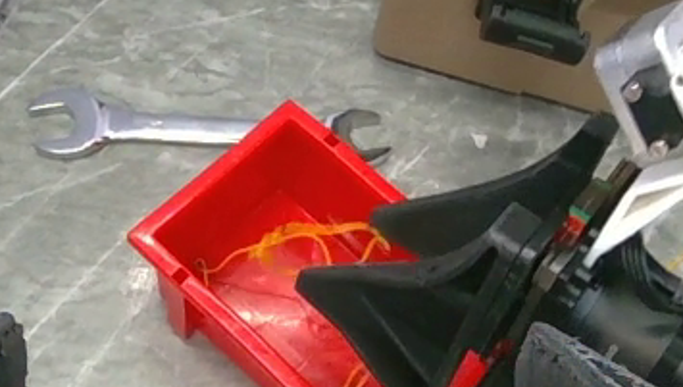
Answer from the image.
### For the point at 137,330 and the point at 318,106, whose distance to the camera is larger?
the point at 318,106

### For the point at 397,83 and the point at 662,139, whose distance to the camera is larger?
the point at 397,83

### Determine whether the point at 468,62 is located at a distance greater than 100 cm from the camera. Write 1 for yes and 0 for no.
0

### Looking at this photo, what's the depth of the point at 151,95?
approx. 53.8 cm

